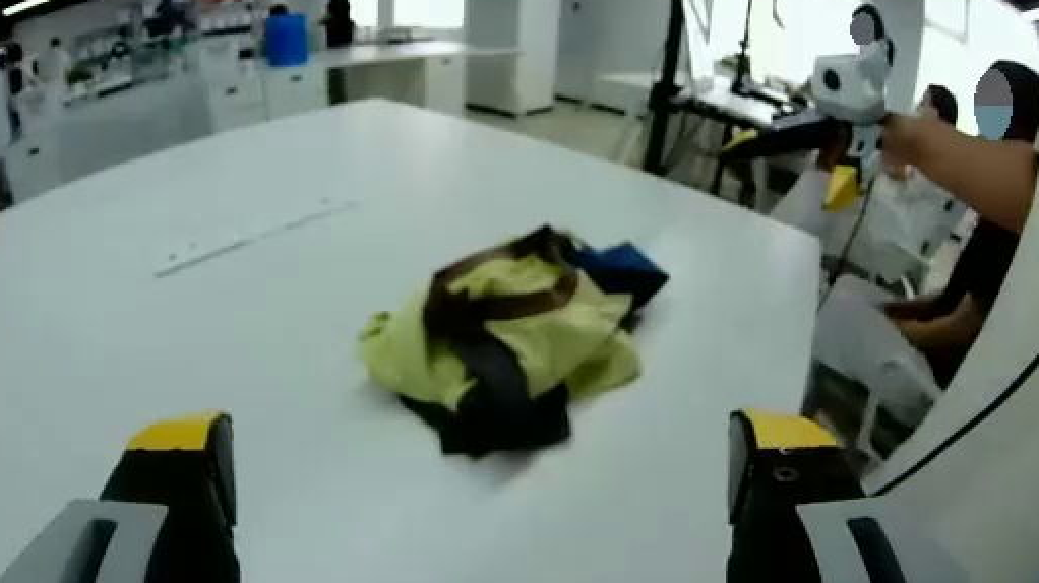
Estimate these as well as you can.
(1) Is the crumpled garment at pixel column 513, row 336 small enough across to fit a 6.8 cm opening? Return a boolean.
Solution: False
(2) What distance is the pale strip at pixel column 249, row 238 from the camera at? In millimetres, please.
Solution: 473
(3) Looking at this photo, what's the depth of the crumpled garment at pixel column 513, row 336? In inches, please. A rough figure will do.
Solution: 11
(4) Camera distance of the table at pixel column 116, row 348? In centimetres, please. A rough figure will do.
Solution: 29
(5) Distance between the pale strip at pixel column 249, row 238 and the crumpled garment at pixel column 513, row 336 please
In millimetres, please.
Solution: 361
